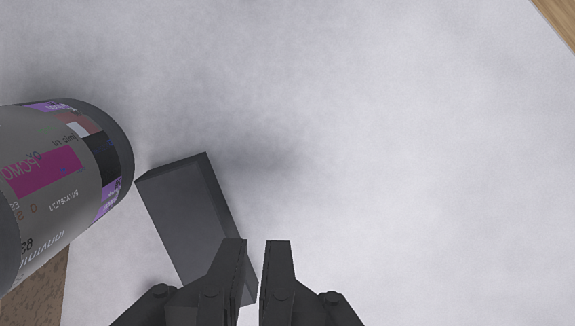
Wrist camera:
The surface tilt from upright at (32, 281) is 0 degrees.
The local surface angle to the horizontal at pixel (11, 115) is 90 degrees.
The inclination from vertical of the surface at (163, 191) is 90 degrees.
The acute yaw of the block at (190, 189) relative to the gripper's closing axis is 69 degrees.
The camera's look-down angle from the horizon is 74 degrees.
